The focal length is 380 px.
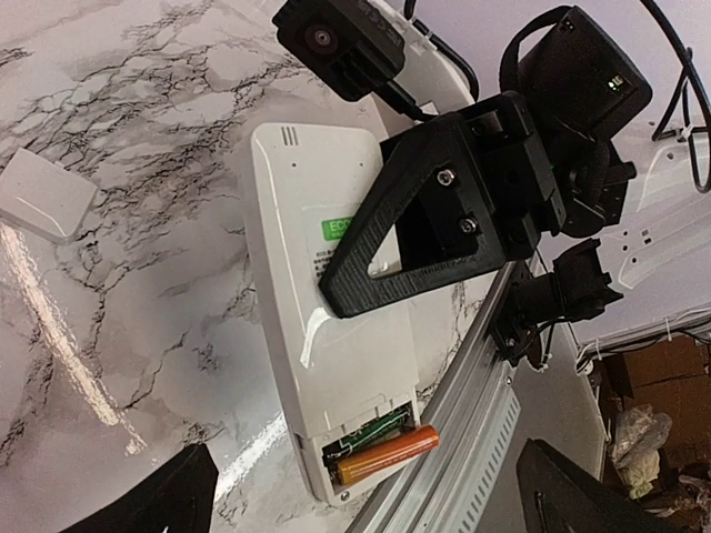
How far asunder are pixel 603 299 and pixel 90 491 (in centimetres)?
49.1

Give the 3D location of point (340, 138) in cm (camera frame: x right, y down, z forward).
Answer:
(-0.8, -4.7, 12.5)

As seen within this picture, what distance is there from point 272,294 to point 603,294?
401 mm

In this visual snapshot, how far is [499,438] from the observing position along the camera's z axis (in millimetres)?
369

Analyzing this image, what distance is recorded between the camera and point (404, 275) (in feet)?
0.420

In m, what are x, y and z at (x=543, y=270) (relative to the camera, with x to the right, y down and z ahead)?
(0.339, -0.007, 0.646)

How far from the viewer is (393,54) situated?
0.133 meters

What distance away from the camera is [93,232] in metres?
0.165

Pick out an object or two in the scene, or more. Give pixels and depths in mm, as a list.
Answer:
- remote control (322, 322): 117 mm
- wrists (544, 298): 439 mm
- orange-red battery (387, 455): 128 mm

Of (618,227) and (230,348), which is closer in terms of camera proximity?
(230,348)

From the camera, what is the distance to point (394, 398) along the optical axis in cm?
13.7

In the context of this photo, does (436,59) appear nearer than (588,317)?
Yes

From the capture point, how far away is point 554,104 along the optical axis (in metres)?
0.168

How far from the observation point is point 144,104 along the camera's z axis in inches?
8.11

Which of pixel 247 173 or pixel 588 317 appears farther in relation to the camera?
pixel 588 317

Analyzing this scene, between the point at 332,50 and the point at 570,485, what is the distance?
165mm

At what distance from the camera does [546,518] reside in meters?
0.075

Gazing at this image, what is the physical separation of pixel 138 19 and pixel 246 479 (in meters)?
0.339
